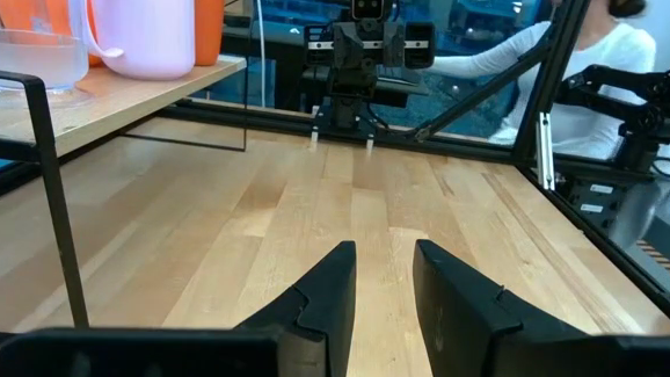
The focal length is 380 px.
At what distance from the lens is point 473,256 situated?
0.429 meters

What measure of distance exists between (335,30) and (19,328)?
0.471 meters

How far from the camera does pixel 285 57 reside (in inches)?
41.38

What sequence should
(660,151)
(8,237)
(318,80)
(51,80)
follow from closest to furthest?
(51,80) → (8,237) → (660,151) → (318,80)

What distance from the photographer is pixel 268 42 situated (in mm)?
1052

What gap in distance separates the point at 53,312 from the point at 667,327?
55.0 centimetres

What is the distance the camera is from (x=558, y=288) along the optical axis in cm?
39.2

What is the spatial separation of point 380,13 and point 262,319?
56.1 cm

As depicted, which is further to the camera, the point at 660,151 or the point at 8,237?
the point at 660,151

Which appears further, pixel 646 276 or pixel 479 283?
pixel 646 276

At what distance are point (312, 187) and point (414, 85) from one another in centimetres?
64.0

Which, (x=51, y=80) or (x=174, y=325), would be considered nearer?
(x=51, y=80)

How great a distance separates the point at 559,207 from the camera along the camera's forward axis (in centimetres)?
60.1

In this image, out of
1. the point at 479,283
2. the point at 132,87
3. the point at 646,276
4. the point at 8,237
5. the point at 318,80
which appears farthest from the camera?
the point at 318,80

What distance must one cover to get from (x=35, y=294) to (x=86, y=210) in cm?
13.6

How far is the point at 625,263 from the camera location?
44.5cm

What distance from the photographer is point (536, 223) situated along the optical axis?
20.88 inches

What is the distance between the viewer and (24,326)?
278 millimetres

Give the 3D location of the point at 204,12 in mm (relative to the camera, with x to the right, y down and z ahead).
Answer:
(-156, -211, 456)

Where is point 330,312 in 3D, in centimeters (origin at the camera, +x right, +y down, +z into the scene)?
(-0.1, 2.1, 6.4)

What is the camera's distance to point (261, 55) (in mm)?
1072

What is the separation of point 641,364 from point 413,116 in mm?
1089

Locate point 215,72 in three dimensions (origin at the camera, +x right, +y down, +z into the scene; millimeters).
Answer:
(-142, -137, 452)
